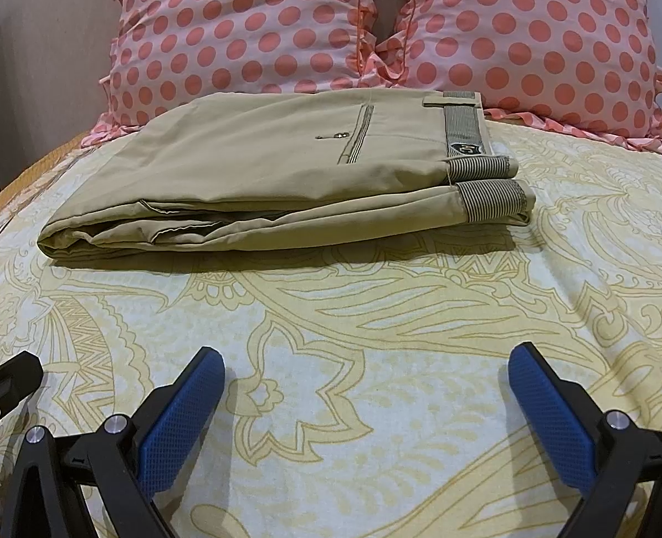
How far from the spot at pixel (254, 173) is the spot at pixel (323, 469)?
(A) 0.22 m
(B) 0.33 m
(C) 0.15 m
(C)

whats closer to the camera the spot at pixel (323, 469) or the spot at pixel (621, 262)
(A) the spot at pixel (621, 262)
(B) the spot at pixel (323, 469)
(B)

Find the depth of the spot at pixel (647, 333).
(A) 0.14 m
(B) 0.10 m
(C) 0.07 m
(B)

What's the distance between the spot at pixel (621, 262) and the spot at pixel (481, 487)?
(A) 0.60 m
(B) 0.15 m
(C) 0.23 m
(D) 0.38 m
(B)

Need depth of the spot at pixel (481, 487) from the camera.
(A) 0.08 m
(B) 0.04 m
(A)

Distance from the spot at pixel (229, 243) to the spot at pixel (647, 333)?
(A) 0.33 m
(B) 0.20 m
(B)

